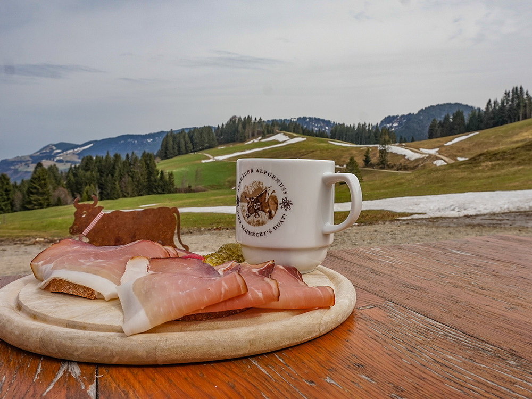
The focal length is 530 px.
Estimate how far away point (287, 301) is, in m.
0.361
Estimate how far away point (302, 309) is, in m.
0.365
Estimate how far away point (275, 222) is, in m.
0.435
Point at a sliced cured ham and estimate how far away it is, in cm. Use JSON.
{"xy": [90, 264], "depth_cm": 40.9}
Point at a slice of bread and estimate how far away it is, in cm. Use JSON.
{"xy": [209, 315], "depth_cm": 34.6}
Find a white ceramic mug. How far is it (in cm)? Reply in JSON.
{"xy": [289, 210], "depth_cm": 43.4}
